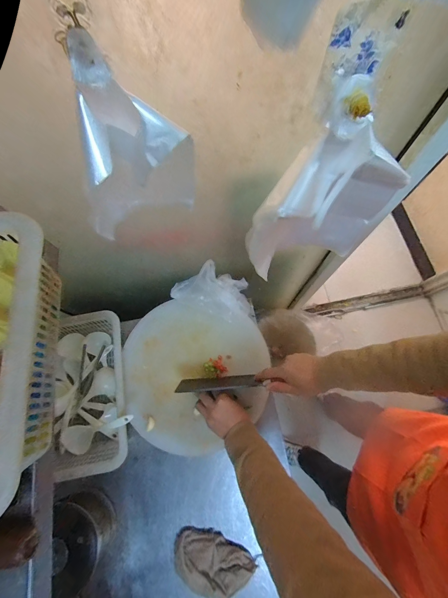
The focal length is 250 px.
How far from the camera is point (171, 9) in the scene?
201 mm

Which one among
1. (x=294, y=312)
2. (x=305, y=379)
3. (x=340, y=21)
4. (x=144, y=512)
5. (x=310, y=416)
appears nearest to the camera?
(x=340, y=21)

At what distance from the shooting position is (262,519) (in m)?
0.35

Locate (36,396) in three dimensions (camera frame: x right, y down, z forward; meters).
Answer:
(-0.184, 0.096, 0.251)

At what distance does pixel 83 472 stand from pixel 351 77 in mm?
770

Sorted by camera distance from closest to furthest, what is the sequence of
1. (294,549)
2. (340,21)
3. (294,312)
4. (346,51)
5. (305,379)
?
(340,21) → (346,51) → (294,549) → (305,379) → (294,312)

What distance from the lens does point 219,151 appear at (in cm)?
33.2

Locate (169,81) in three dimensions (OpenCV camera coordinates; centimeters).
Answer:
(-5.3, -21.0, 24.7)

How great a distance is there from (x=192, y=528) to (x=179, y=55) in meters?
0.81

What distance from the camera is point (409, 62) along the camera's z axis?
0.28 metres

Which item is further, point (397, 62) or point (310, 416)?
point (310, 416)

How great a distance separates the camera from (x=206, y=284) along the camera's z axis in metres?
0.61

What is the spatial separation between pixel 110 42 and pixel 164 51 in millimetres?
44

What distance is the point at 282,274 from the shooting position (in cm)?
81.6

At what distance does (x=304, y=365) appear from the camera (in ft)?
1.64

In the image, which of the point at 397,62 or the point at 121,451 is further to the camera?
the point at 121,451

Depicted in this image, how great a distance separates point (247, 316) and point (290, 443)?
0.96 metres

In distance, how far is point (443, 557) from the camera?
372 millimetres

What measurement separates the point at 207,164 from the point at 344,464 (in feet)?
4.77

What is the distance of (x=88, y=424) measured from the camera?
2.066 ft

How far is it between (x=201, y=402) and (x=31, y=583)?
33.6 centimetres

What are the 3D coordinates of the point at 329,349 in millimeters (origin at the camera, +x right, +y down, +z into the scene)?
(459, 219, 1113)

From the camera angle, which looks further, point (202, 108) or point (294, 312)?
point (294, 312)
